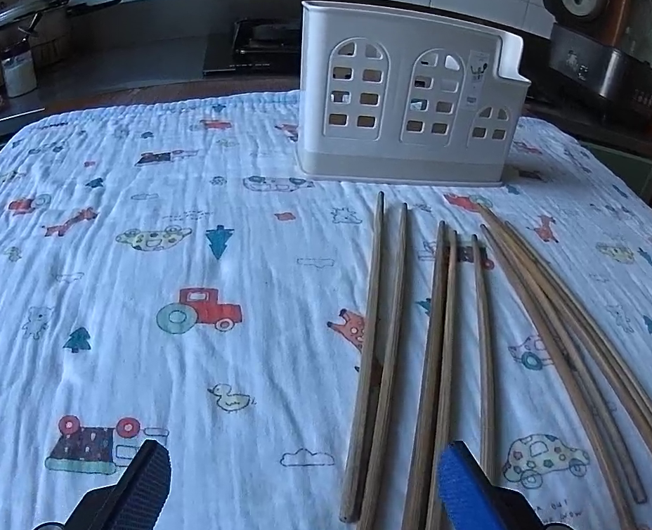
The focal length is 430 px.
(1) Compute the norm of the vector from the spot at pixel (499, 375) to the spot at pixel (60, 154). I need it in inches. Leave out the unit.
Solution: 17.5
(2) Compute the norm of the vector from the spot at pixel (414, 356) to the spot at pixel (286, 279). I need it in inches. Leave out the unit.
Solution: 3.4
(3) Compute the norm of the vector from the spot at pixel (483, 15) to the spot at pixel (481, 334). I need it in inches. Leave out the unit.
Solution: 49.6
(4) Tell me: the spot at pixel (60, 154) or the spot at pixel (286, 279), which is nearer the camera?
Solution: spot at pixel (286, 279)
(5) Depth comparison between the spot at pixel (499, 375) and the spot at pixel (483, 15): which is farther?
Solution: spot at pixel (483, 15)
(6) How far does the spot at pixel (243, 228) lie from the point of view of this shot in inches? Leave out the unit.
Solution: 11.4
